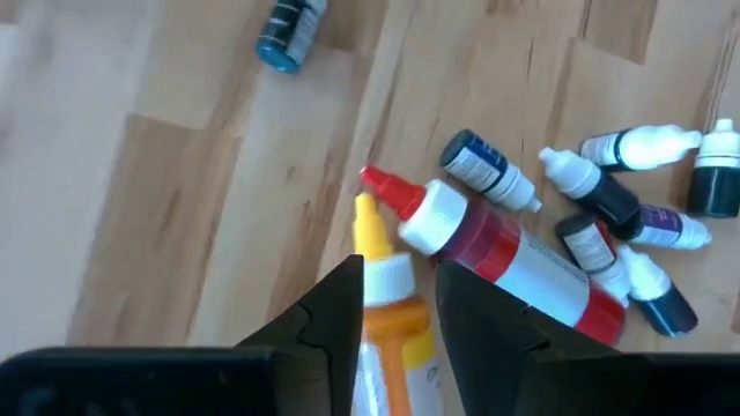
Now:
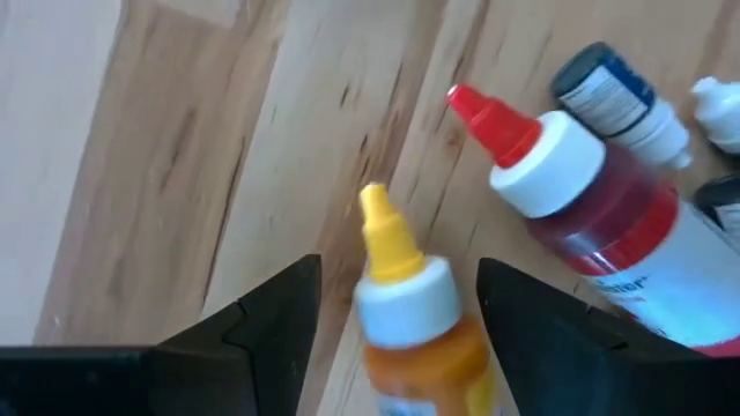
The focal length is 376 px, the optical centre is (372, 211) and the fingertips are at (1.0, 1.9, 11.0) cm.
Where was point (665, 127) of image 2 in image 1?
[516, 184]
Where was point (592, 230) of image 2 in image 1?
[465, 256]
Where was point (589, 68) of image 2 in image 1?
[459, 147]
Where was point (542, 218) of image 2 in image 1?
[433, 253]
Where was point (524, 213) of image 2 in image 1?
[421, 251]
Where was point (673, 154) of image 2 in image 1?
[526, 201]
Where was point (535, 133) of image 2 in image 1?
[421, 195]
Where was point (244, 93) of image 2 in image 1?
[216, 176]
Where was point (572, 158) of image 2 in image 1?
[446, 211]
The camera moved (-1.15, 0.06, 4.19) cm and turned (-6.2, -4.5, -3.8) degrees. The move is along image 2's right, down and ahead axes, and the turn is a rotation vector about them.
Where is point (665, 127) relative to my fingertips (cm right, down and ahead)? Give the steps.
Match in image 1: (516, 184)
Lens distortion: small
Corrected for the turn = (516, 184) rotated by (6.2, 4.5, 3.8) degrees = (556, 152)
Parallax in x = 556 - 665 = -109 px
Pixels from centre = 556 - 372 = 184 px
Depth = (focal length × move right - pixels from centre × move ahead) / parallax = (376 × (-1.15) - 184 × 4.19) / (-109) = (-432.4 - 770.96) / (-109) = -1203.36 / (-109) = 11.0 cm
Right of the camera = (x - centre x) × depth / focal length = (665 - 372) × 11.0 / 376 = 8.6 cm
Down from the camera = (y - centre y) × depth / focal length = (127 - 211) × 11.0 / 376 = -2.5 cm
Offset = (right, down, depth) - fingertips = (8.6, -2.5, 11.0) - (1.0, 1.9, 11.0) = (7.6, -4.4, 0.0) cm
Is that point where the fingertips would close? no
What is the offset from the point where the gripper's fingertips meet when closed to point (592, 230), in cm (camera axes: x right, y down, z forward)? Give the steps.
Match in image 1: (465, 256)
Lens distortion: small
Corrected for the turn = (465, 256) rotated by (6.2, 4.5, 3.8) degrees = (494, 223)
Parallax in x = 494 - 592 = -98 px
Pixels from centre = 494 - 372 = 122 px
Depth = (focal length × move right - pixels from centre × move ahead) / parallax = (376 × (-1.15) - 122 × 4.19) / (-98) = (-432.4 - 511.18) / (-98) = -943.58 / (-98) = 9.6 cm
Right of the camera = (x - centre x) × depth / focal length = (592 - 372) × 9.6 / 376 = 5.6 cm
Down from the camera = (y - centre y) × depth / focal length = (230 - 211) × 9.6 / 376 = 0.5 cm
Offset = (right, down, depth) - fingertips = (5.6, 0.5, 9.6) - (1.0, 1.9, 11.0) = (4.6, -1.4, -1.4) cm
Is that point where the fingertips would close? maybe
